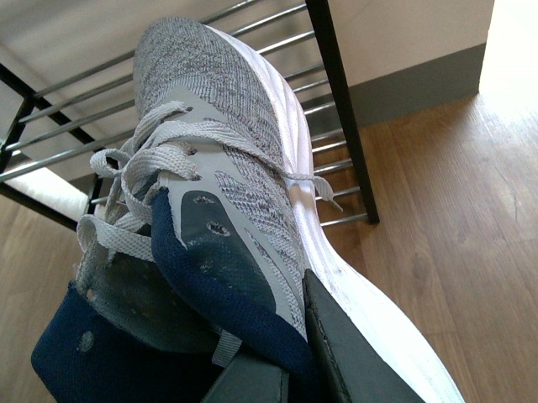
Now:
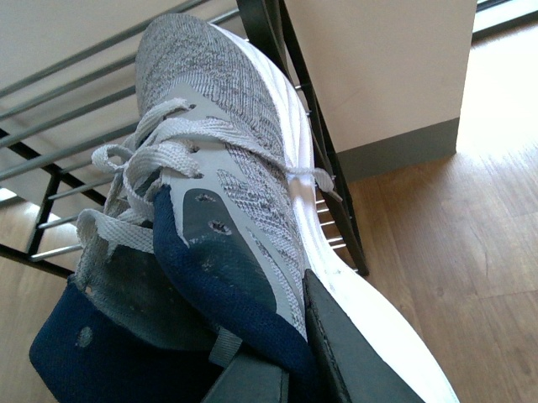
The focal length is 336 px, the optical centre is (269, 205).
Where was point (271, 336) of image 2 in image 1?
on the gripper
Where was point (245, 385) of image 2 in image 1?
on the gripper
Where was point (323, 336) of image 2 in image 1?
on the gripper
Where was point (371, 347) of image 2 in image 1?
on the gripper
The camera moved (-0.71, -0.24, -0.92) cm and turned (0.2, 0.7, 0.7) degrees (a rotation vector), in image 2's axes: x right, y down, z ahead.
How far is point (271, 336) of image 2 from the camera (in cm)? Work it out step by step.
Same point in image 1: it moves with the camera, so can't triangulate
Depth by eye ~ 6.7 cm
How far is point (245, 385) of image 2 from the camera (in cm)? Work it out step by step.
Same point in image 1: it moves with the camera, so can't triangulate
Depth by eye ~ 5.8 cm
